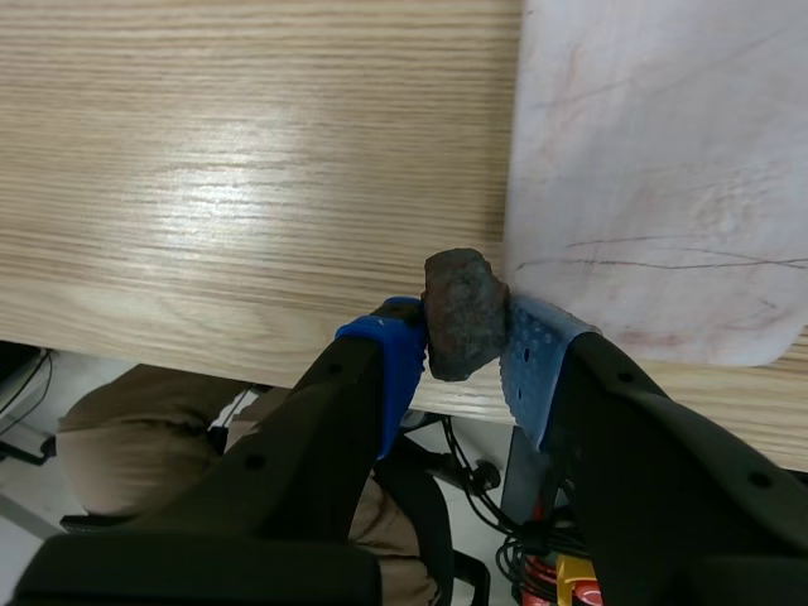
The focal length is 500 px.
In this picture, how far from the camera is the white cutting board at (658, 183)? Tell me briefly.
Looks like 0.091 meters.

